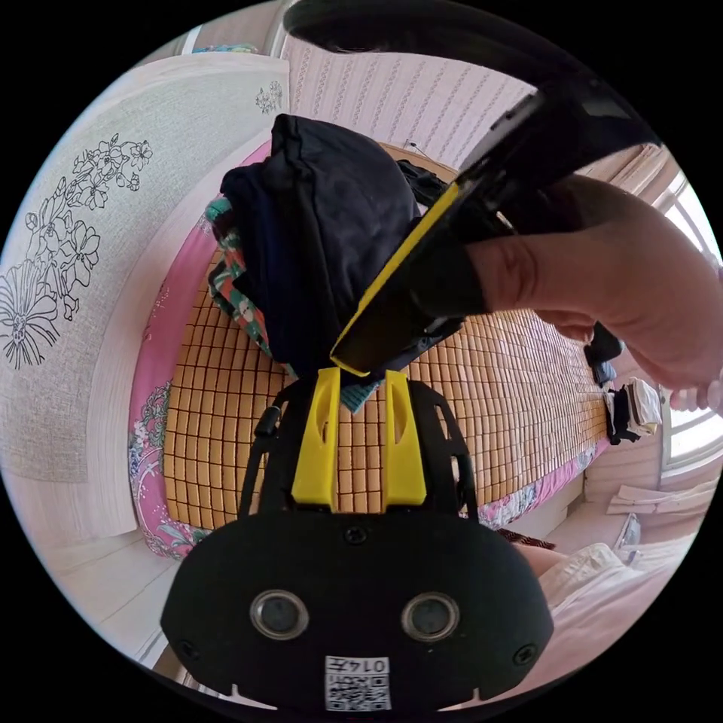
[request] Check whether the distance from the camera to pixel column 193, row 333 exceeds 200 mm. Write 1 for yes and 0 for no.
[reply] 1
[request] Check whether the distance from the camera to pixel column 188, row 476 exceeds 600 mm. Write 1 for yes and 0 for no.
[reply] 0
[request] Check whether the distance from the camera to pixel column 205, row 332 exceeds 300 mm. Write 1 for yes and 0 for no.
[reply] 1
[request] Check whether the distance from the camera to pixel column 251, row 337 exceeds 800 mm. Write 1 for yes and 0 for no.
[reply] 0
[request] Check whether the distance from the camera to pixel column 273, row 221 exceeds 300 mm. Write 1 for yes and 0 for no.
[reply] 0
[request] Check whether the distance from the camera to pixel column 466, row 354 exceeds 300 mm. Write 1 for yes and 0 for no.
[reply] 1
